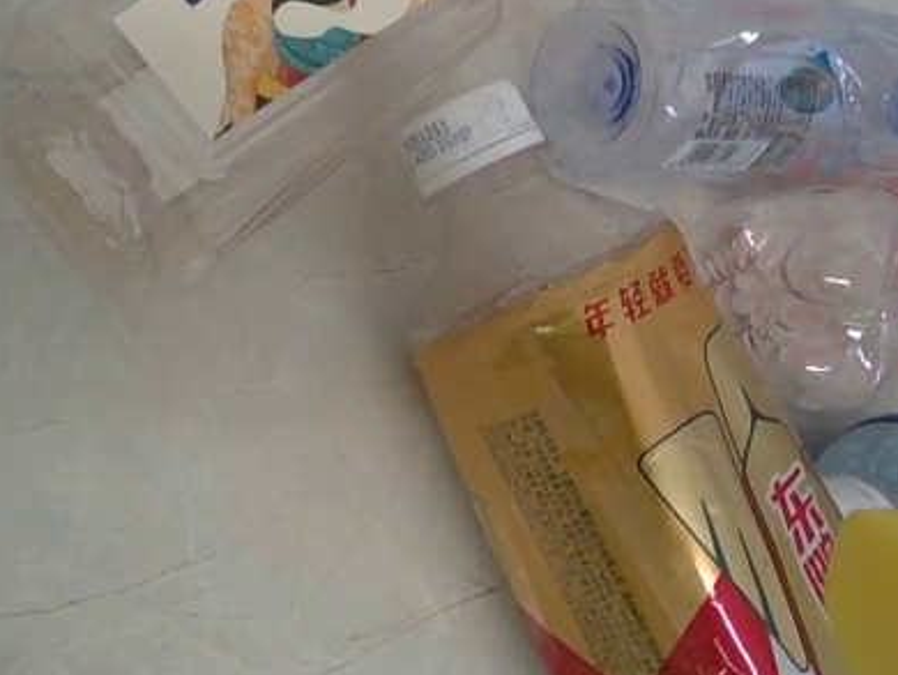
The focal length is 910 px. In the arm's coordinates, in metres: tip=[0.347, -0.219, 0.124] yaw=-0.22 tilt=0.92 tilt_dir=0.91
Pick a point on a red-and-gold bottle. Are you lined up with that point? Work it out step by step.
Red-and-gold bottle: pixel (659, 514)
Going straight down, the gripper lands at: (114, 554)
Offset right in the image ≈ 0.086 m
Offset up in the image ≈ 0.007 m
Image right, in the arm's axes = (cos(yaw), sin(yaw)) = (cos(-0.22), sin(-0.22)) = (0.976, -0.218)
Image up, in the arm's axes = (-sin(yaw), cos(yaw)) = (0.218, 0.976)
Move = offset right × image right + offset up × image up = 0.086 × (0.976, -0.218) + 0.007 × (0.218, 0.976) = (0.085, -0.012) m
New position = tip + move = (0.347, -0.219) + (0.085, -0.012) = (0.432, -0.231) m
Distance to move = √(0.085² + (-0.012)²) = 0.086 m
Lined up (within 0.02 m)? 0.086 ≥ 0.02, so no
